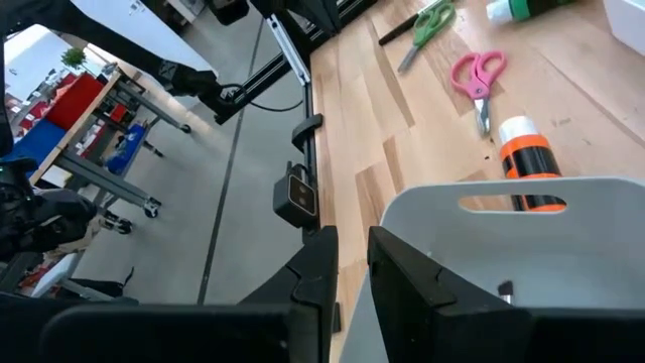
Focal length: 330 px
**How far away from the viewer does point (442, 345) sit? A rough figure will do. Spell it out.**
six centimetres

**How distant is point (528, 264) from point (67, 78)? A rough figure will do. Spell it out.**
four hundred twenty centimetres

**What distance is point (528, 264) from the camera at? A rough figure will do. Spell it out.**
twenty-two centimetres

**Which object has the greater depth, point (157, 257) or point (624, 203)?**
point (157, 257)

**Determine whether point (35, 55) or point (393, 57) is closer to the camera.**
point (393, 57)

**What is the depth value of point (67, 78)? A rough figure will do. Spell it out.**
three hundred twenty-four centimetres

